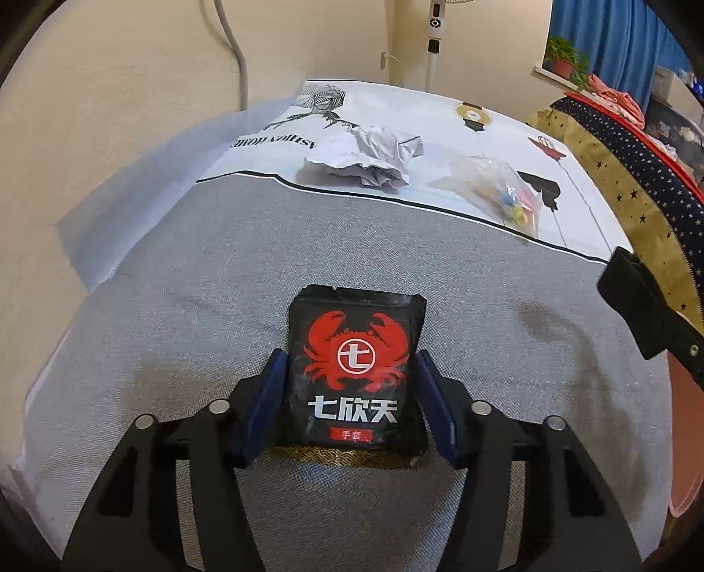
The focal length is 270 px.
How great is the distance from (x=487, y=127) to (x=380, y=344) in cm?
38.6

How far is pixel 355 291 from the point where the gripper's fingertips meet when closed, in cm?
3.3

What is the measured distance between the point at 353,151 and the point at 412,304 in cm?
15.0

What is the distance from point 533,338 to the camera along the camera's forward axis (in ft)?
0.425

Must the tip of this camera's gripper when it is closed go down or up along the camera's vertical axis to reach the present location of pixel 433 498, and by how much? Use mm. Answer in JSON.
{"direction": "down", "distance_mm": 54}

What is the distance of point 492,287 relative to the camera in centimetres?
15.1

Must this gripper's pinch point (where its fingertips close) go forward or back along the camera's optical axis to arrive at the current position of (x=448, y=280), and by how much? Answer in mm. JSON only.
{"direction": "forward", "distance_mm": 23}

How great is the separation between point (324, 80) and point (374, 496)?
54.0cm

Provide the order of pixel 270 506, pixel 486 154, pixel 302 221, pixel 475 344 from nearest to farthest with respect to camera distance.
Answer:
1. pixel 270 506
2. pixel 475 344
3. pixel 302 221
4. pixel 486 154

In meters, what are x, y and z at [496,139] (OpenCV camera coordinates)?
(0.201, -0.205, 0.297)

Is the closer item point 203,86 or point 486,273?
point 486,273

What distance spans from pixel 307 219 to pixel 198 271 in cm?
8.2

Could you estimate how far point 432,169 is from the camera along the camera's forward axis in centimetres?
23.3

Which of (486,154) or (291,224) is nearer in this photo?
(291,224)

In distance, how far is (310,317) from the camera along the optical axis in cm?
11.9

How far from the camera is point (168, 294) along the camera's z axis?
14.2cm

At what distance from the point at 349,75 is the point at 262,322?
0.744 m

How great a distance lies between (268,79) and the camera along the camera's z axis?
28.3cm

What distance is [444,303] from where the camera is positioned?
0.144 meters

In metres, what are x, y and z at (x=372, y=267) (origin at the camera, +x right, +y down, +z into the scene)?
(0.011, -0.012, 0.158)

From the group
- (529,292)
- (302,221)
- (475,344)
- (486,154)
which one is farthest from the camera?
(486,154)

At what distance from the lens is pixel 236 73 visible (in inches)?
8.74

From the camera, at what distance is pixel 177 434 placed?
0.207 ft

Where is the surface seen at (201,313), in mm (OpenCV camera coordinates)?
(-84, 15, 135)

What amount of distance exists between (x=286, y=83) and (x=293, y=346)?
410 millimetres

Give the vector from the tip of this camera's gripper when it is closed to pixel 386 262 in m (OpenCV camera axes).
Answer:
(0.021, -0.050, 0.030)

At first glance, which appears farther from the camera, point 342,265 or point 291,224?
point 291,224
